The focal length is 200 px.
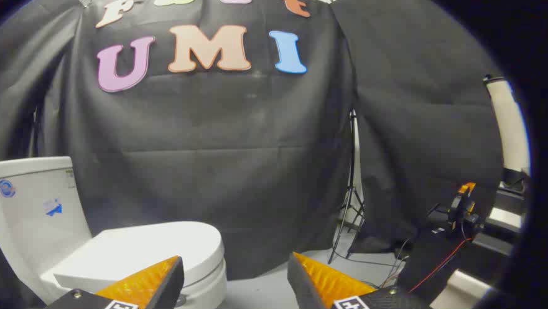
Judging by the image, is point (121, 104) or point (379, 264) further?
point (379, 264)

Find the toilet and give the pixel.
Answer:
(39, 223)

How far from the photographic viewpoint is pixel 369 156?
39.33 inches

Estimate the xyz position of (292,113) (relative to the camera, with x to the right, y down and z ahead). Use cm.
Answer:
(8.3, -20.6, 88.2)

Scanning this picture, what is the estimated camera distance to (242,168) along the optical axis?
2.687 feet

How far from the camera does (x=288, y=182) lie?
0.880m

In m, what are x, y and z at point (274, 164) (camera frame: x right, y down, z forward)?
(0.003, 0.049, 0.855)

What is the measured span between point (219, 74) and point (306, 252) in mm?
1148

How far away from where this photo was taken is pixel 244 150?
826 mm

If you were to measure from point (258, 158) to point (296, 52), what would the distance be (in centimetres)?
64.5

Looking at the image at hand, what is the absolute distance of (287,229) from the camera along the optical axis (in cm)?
89.3

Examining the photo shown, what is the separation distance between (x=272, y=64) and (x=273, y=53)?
7.9 centimetres

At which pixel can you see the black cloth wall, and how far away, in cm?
(219, 154), 79.8 cm

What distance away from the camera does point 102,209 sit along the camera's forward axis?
64.3cm

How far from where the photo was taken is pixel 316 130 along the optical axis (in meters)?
0.907

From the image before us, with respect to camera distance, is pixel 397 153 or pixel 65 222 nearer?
pixel 65 222

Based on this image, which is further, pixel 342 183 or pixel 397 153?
pixel 342 183

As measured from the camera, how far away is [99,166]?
649mm

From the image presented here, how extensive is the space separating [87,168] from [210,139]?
0.603 metres
